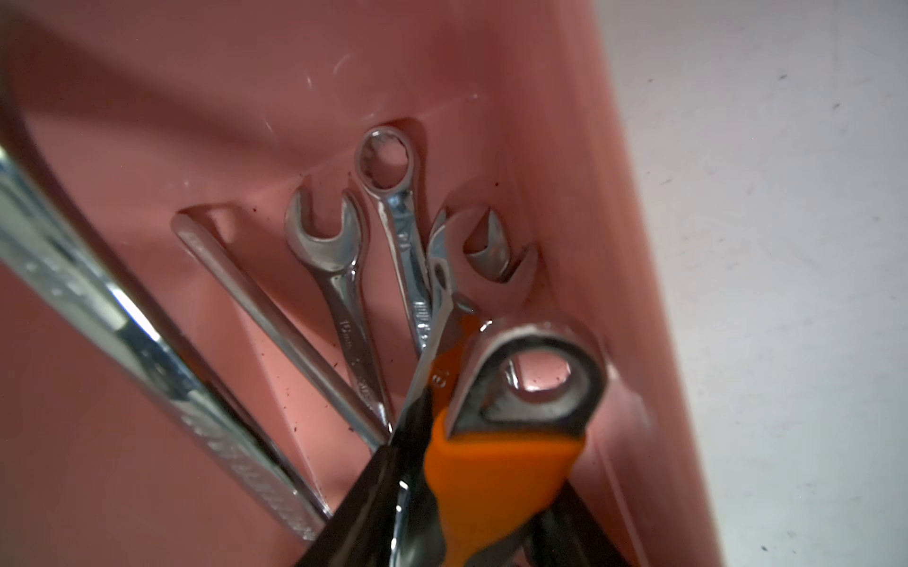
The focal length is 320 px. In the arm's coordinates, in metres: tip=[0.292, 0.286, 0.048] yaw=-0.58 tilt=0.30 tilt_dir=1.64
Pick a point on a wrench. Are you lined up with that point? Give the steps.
Wrench: pixel (501, 457)
Where the gripper would land: (456, 464)
Offset right in the image ≈ 0.013 m
Offset up in the image ≈ 0.026 m
Image right, in the arm's axes = (cos(yaw), sin(yaw)) = (cos(-0.58), sin(-0.58)) = (0.836, -0.548)
Image up, in the arm's axes = (-sin(yaw), cos(yaw)) = (0.548, 0.836)
Move = offset right × image right + offset up × image up = 0.013 × (0.836, -0.548) + 0.026 × (0.548, 0.836) = (0.025, 0.015) m
New position = tip + move = (0.292, 0.286) + (0.025, 0.015) = (0.317, 0.301) m
Length of the move = √(0.025² + 0.015²) = 0.029 m
Lined up (within 0.02 m)? 0.029 ≥ 0.02, so no
